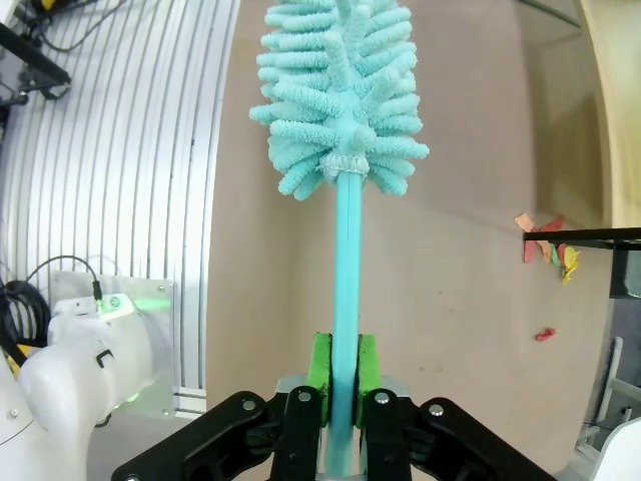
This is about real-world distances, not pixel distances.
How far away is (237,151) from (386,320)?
25.6cm

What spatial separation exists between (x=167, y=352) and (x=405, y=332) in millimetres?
372

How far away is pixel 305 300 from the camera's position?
0.41 metres

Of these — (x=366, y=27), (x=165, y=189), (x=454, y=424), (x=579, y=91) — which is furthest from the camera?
(x=165, y=189)

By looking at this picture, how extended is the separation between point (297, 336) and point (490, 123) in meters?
0.34

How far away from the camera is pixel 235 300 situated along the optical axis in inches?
16.30

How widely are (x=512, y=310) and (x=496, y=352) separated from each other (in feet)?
0.18

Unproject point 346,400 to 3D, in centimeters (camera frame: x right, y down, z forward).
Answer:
(1.3, 5.7, 13.2)

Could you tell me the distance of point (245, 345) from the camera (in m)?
0.41

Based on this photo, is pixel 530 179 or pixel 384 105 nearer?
pixel 384 105

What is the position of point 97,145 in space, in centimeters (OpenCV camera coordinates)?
(-38.5, -18.8, 56.2)

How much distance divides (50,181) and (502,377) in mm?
814

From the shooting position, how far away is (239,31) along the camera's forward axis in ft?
1.29

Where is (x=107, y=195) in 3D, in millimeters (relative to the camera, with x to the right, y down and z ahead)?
(-353, -94, 560)

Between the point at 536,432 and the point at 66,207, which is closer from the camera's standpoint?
the point at 536,432

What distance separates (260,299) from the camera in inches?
16.24

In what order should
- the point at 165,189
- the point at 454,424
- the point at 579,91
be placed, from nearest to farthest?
the point at 454,424 < the point at 579,91 < the point at 165,189

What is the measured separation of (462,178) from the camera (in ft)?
1.29

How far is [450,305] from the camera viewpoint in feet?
1.30

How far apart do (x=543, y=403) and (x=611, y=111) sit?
36.5 cm

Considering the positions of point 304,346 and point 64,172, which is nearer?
point 304,346

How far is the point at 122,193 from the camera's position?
1.825ft

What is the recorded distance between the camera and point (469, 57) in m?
0.39
